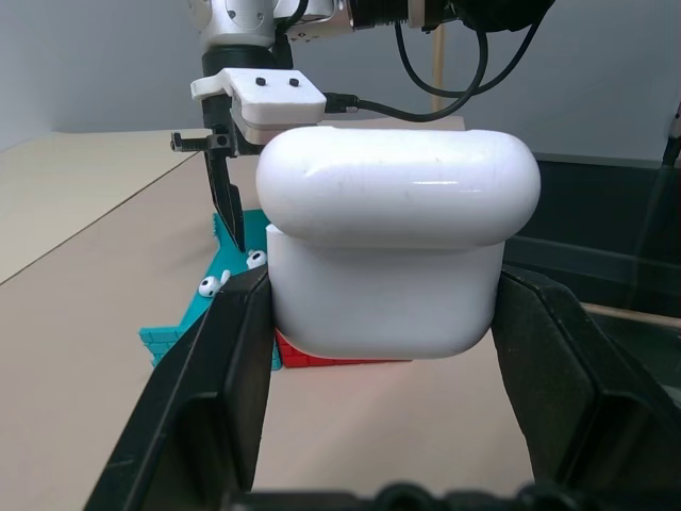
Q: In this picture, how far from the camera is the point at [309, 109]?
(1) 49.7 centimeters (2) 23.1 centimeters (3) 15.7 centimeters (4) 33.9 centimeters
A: (2) 23.1 centimeters
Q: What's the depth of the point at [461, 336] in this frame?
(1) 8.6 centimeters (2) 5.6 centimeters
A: (1) 8.6 centimeters
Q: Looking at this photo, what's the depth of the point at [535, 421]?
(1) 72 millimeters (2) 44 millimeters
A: (1) 72 millimeters
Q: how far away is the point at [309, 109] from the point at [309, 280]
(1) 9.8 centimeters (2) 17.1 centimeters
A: (2) 17.1 centimeters
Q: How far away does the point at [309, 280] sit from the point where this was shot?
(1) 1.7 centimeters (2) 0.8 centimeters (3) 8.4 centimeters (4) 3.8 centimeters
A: (3) 8.4 centimeters
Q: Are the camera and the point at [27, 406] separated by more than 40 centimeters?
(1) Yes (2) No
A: (2) No
